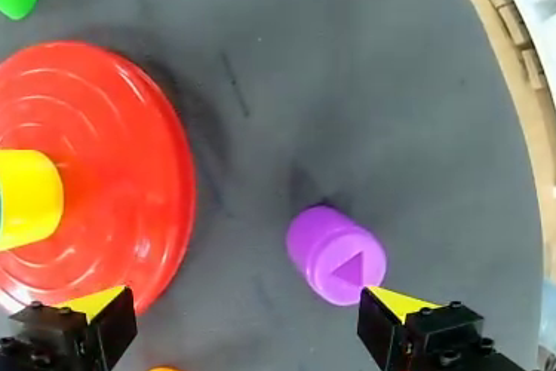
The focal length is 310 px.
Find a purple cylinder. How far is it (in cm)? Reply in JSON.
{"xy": [340, 257], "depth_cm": 11.1}
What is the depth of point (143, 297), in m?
0.14
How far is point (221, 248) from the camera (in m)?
0.16
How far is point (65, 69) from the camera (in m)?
0.13
